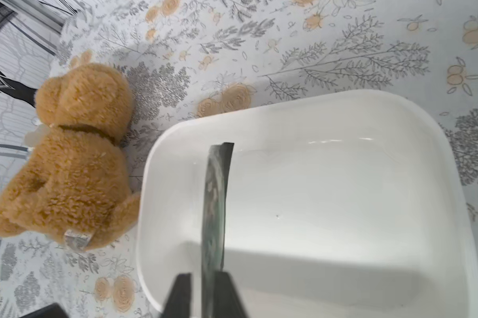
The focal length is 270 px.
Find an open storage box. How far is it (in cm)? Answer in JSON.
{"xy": [339, 211], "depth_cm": 22.8}
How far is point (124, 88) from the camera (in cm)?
36.6
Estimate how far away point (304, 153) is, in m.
0.256
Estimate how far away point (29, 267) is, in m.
0.453
